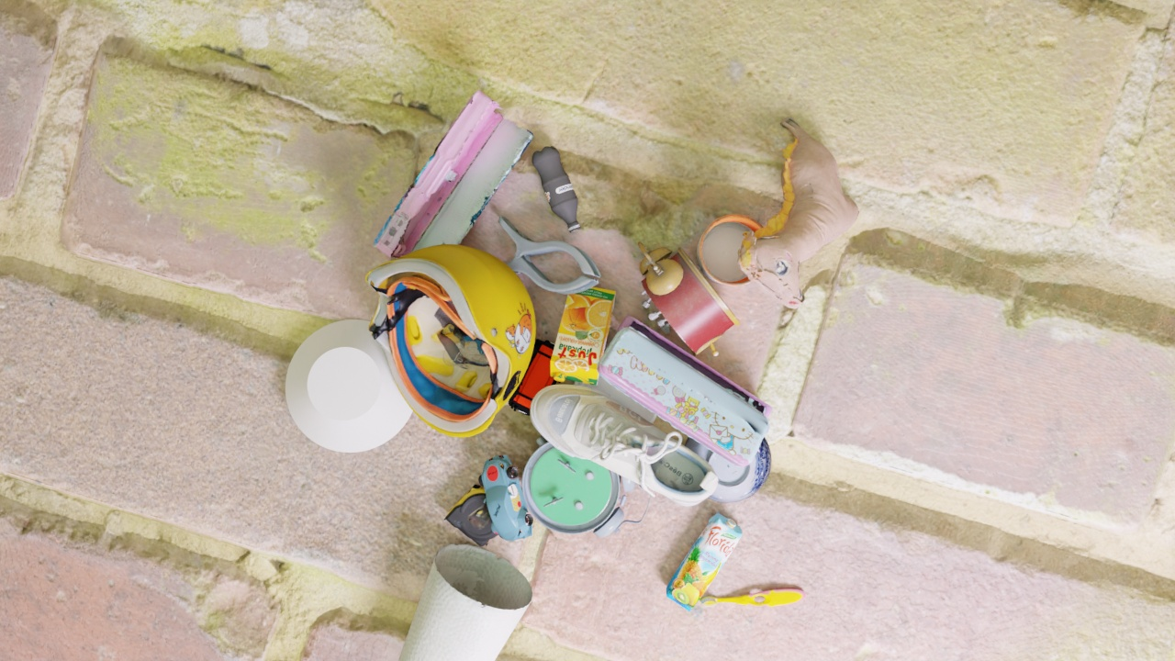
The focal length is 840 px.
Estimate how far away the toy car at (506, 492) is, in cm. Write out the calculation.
Edges: (492, 457), (516, 540)
Actual size ≈ 10.8 cm
Size in pixels = √((516 − 492)² + (540 − 457)²) = 86 px
Distance from the camera = focal length × actual size ÷ size in pixels = 840 × 10.8 ÷ 86 = 105.5 cm
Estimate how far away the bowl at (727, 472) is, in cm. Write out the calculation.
Edges: (685, 445), (768, 445)
Actual size ≈ 10.5 cm
Size in pixels = 768 − 685 = 83 px
Distance from the camera = focal length × actual size ÷ size in pixels = 840 × 10.5 ÷ 83 = 106.3 cm
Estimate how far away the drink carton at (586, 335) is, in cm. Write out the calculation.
Edges: (595, 287), (570, 382)
Actual size ≈ 12.1 cm
Size in pixels = √((595 − 570)² + (382 − 287)²) = 98 px
Distance from the camera = focal length × actual size ÷ size in pixels = 840 × 12.1 ÷ 98 = 103.7 cm
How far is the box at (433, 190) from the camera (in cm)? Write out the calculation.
Edges: (495, 102), (389, 256)
Actual size ≈ 23.3 cm
Size in pixels = √((495 − 389)² + (256 − 102)²) = 187 px
Distance from the camera = focal length × actual size ÷ size in pixels = 840 × 23.3 ÷ 187 = 104.7 cm
